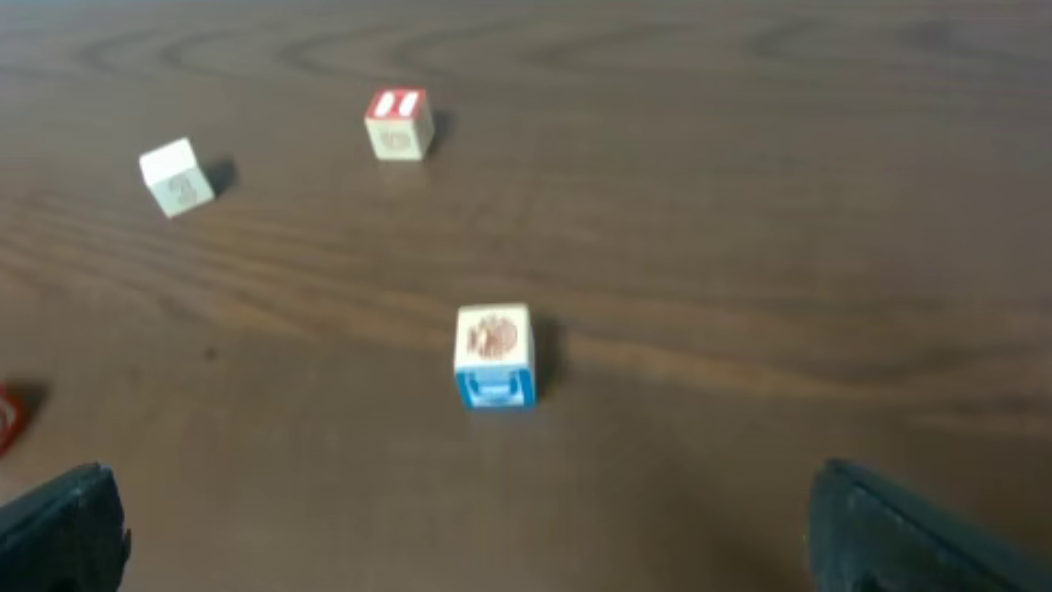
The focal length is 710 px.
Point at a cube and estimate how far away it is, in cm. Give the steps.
Location: (492, 326)
Opposite edges: (495, 304), (495, 407)
Span in pixels = 407 − 304 = 103 px
Physical span ≈ 4.2 cm
Depth = focal length × physical span ÷ span in pixels = 710 × 4.2 ÷ 103 = 29.0 cm
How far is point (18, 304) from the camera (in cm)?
39.1
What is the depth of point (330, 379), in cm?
32.1
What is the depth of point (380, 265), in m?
0.364
